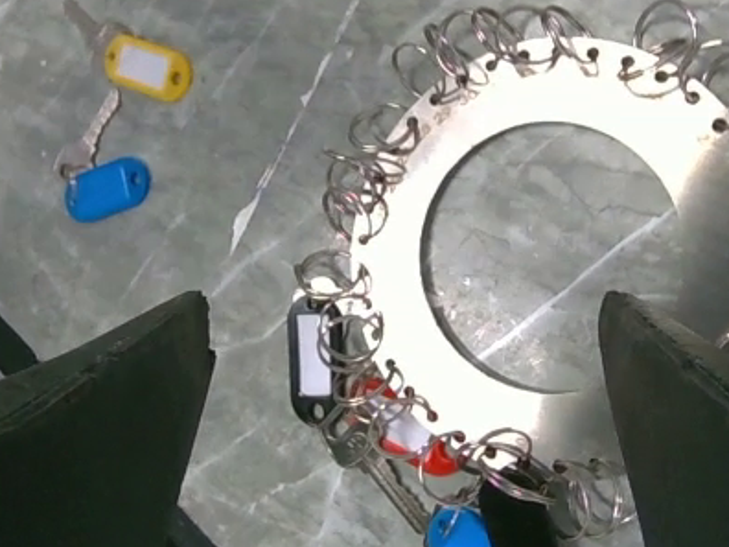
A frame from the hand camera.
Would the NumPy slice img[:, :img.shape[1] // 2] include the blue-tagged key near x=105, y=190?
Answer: yes
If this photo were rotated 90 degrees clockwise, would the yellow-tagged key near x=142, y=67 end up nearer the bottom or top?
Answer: top
